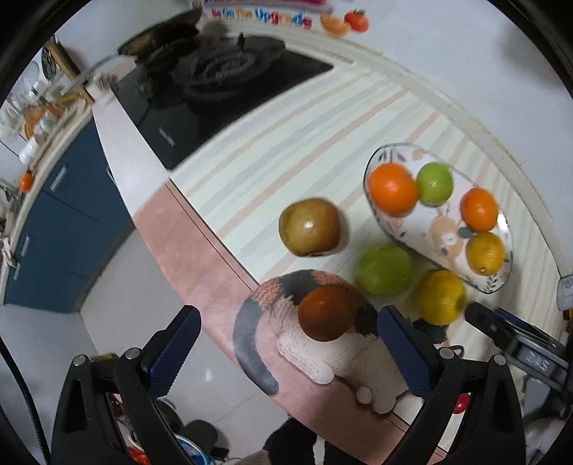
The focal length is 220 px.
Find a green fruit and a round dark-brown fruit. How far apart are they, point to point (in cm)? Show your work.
Green fruit: at (385, 270), depth ≈ 19.7 cm
Round dark-brown fruit: at (309, 225), depth ≈ 20.4 cm
Difference in the image plane ≈ 8.5 cm
Depth difference = 20.4 − 19.7 = 0.7 cm
Total distance = √(difference in the image plane² + depth difference²) = √(8.5² + 0.7²) = 8.5 cm
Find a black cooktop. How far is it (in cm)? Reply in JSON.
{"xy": [210, 73], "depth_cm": 34.3}
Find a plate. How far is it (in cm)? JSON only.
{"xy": [436, 231], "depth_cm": 24.5}
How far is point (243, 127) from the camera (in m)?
0.316
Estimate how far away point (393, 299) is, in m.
0.235
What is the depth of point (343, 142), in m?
0.298
